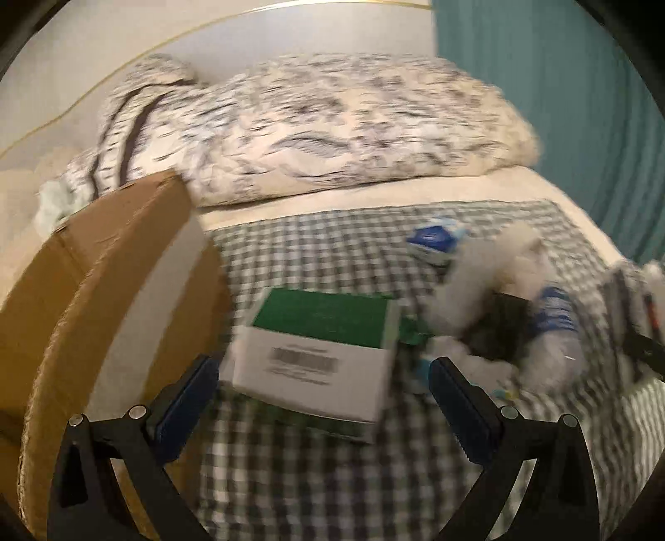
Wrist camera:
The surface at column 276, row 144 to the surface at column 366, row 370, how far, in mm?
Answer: The distance separating the surface at column 276, row 144 and the surface at column 366, row 370 is roughly 360 millimetres.
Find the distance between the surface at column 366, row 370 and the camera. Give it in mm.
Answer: Measured from the camera, the surface at column 366, row 370 is 120 millimetres away.
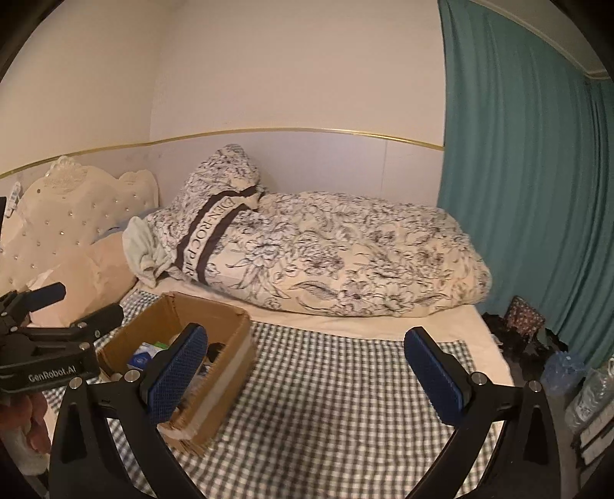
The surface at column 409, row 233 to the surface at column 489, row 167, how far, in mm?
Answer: The distance separating the surface at column 409, row 233 and the surface at column 489, row 167 is roughly 893 millimetres.
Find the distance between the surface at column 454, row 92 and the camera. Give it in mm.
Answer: Measured from the camera, the surface at column 454, row 92 is 890 millimetres away.
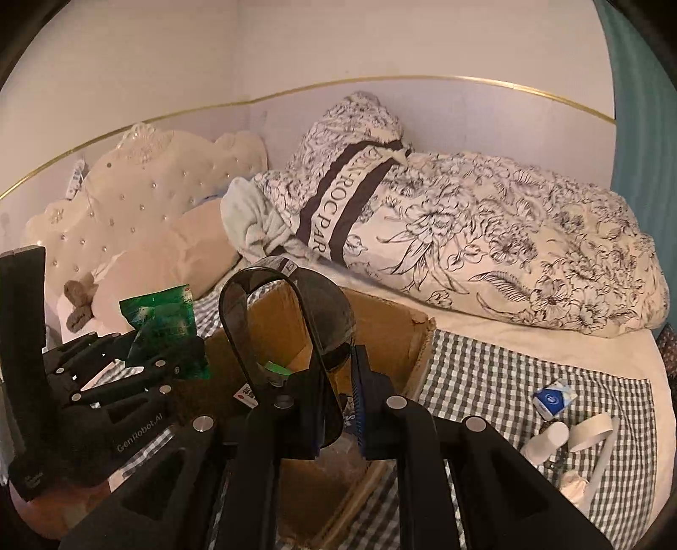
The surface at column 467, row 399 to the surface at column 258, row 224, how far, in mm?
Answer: The distance separating the surface at column 467, row 399 and the surface at column 258, row 224 is roughly 665 millimetres.
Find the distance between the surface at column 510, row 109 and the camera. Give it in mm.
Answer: Measured from the camera, the surface at column 510, row 109 is 716 millimetres away.
